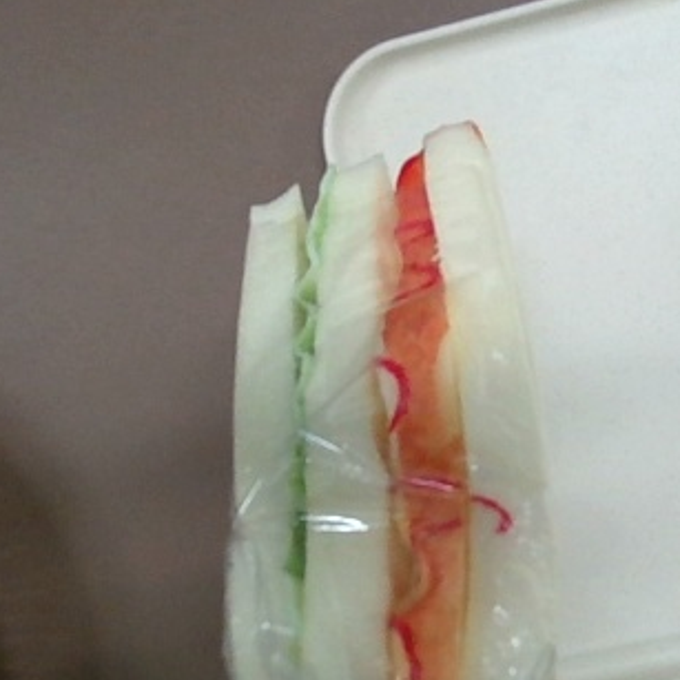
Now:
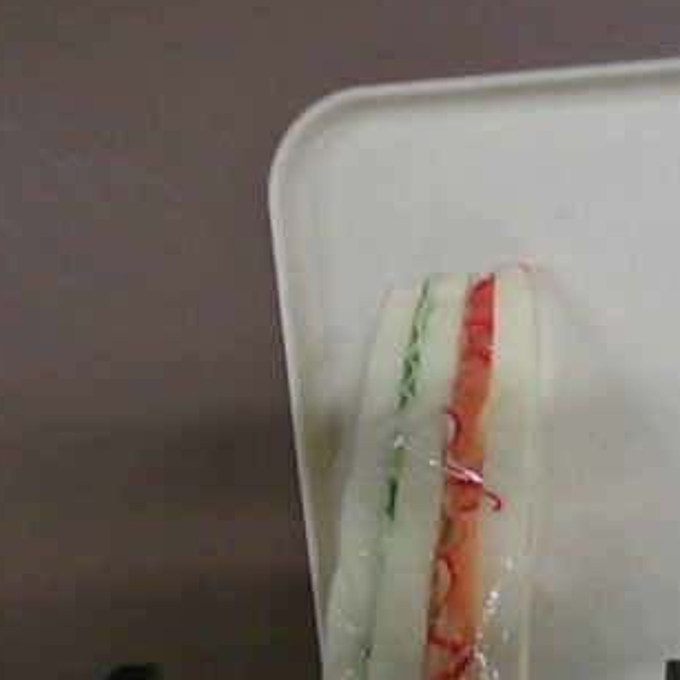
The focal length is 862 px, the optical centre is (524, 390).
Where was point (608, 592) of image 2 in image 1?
[676, 451]
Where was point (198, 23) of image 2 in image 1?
[232, 7]
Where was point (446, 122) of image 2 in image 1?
[469, 59]
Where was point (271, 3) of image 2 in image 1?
out of view
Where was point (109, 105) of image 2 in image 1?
[164, 95]
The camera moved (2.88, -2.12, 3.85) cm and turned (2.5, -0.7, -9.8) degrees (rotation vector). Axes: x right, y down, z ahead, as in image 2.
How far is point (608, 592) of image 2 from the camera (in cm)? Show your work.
In image 1: (676, 451)
Lens distortion: small
With the camera's turn undone = (676, 451) rotated by (-2.5, 0.7, 9.8) degrees = (672, 515)
Shift in y = 515 - 592 = -77 px
Pixels from centre = 515 - 390 = 125 px
Depth = (focal length · move down - pixels from centre · move ahead) / shift = (862 · (-2.12) - 125 · 3.85) / (-77) = (-1827.44 - 481.25) / (-77) = -2308.69 / (-77) = 30.0 cm
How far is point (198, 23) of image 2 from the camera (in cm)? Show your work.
In image 1: (232, 7)
Lens distortion: small
With the camera's turn undone = (232, 7) rotated by (-2.5, 0.7, 9.8) degrees = (314, 10)
Shift in x = 314 - 198 = 116 px
Pixels from centre = 314 - 524 = -210 px
Depth = (focal length · move right - pixels from centre · move ahead) / shift = (862 · 2.88 - (-210) · 3.85) / 116 = (2482.56 - (-808.5)) / 116 = 3291.06 / 116 = 28.4 cm
